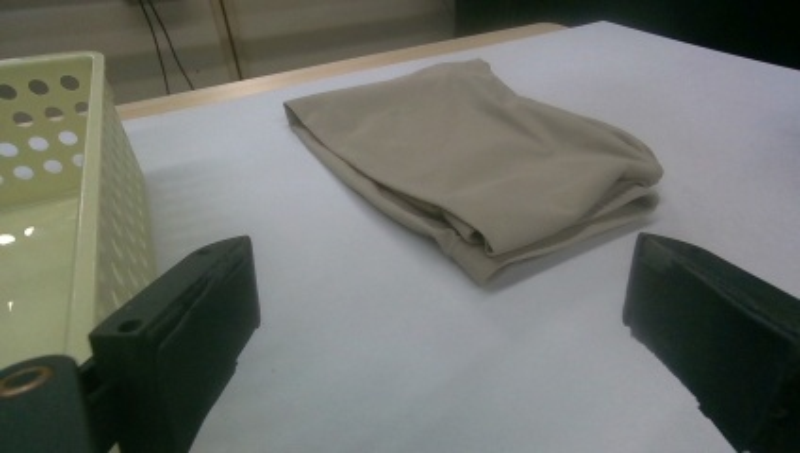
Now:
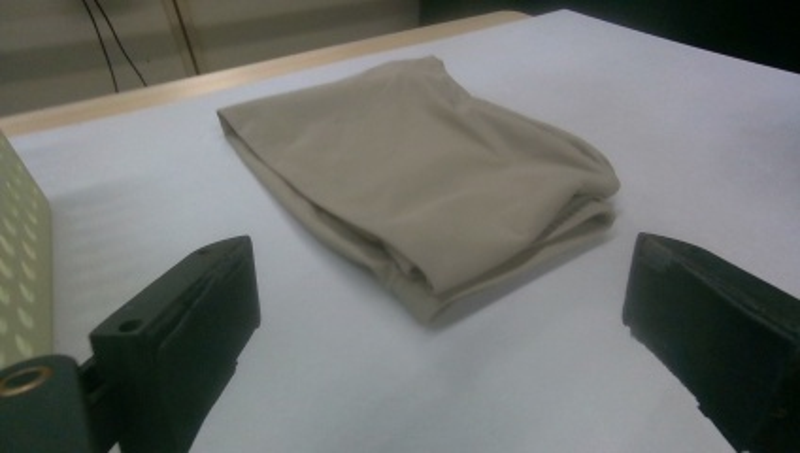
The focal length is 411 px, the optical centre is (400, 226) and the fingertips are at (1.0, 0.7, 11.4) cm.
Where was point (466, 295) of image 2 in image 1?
[520, 260]
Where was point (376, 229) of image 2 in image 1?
[437, 201]
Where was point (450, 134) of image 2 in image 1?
[498, 127]
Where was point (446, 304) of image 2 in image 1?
[502, 267]
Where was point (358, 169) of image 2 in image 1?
[415, 154]
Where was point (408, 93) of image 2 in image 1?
[458, 90]
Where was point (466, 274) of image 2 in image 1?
[522, 240]
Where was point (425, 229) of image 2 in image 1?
[482, 201]
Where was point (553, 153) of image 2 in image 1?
[597, 144]
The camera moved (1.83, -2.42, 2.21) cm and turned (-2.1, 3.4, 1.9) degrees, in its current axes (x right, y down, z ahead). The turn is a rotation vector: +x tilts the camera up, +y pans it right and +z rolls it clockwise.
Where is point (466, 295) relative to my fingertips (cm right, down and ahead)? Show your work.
Match in image 1: (520, 260)
Lens distortion: small
Corrected for the turn = (520, 260) rotated by (2.1, -3.4, -1.9) degrees = (495, 241)
Parallax in y = 241 - 295 = -54 px
Pixels from centre = 241 - 226 = 15 px
Depth = (focal length * move down - pixels from centre * move ahead) / parallax = (411 * (-2.42) - 15 * 2.21) / (-54) = (-994.62 - 33.15) / (-54) = -1027.77 / (-54) = 19.0 cm
Right of the camera = (x - centre x) * depth / focal length = (466 - 400) * 19.0 / 411 = 3.1 cm
Down from the camera = (y - centre y) * depth / focal length = (295 - 226) * 19.0 / 411 = 3.2 cm
Offset = (right, down, depth) - fingertips = (3.1, 3.2, 19.0) - (1.0, 0.7, 11.4) = (2.1, 2.5, 7.6) cm
Between the fingers? no
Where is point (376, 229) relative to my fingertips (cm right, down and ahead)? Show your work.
Match in image 1: (437, 201)
Lens distortion: small
Corrected for the turn = (437, 201) rotated by (2.1, -3.4, -1.9) degrees = (411, 185)
Parallax in y = 185 - 229 = -44 px
Pixels from centre = 185 - 226 = -41 px
Depth = (focal length * move down - pixels from centre * move ahead) / parallax = (411 * (-2.42) - (-41) * 2.21) / (-44) = (-994.62 - (-90.61)) / (-44) = -904.01 / (-44) = 20.5 cm
Right of the camera = (x - centre x) * depth / focal length = (376 - 400) * 20.5 / 411 = -1.2 cm
Down from the camera = (y - centre y) * depth / focal length = (229 - 226) * 20.5 / 411 = 0.1 cm
Offset = (right, down, depth) - fingertips = (-1.2, 0.1, 20.5) - (1.0, 0.7, 11.4) = (-2.2, -0.6, 9.1) cm
Between the fingers? no
